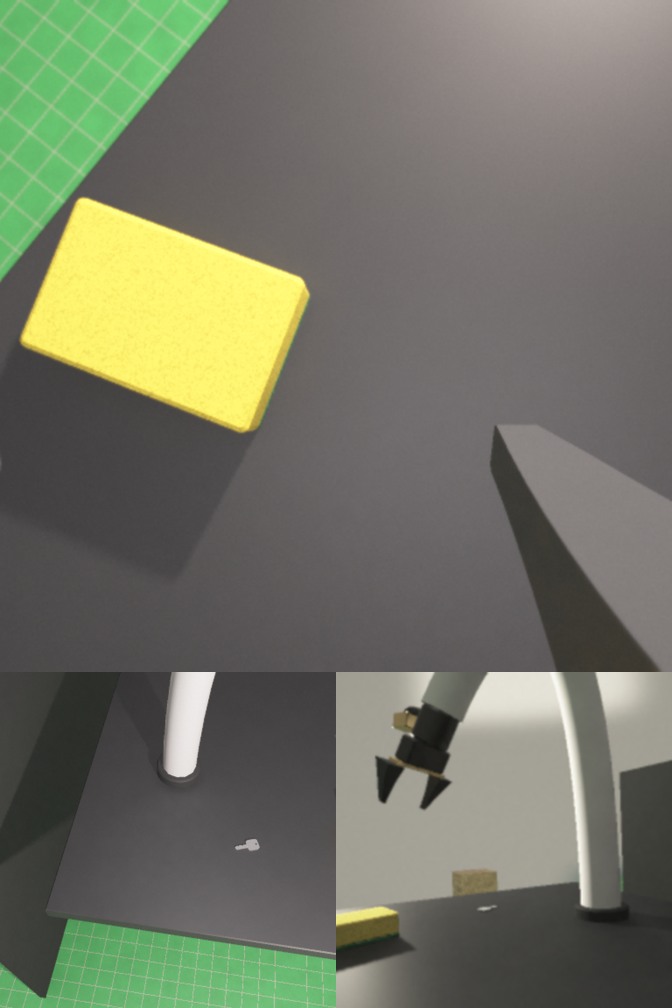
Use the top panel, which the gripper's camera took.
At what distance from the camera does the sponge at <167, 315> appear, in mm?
roughly 288 mm
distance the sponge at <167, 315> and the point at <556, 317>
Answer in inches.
roughly 6.4 in
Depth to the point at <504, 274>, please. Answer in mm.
roughly 322 mm
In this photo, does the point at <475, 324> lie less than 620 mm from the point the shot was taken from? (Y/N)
Y
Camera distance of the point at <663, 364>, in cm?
roughly 31.6 cm
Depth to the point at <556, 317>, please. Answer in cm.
roughly 31.9 cm
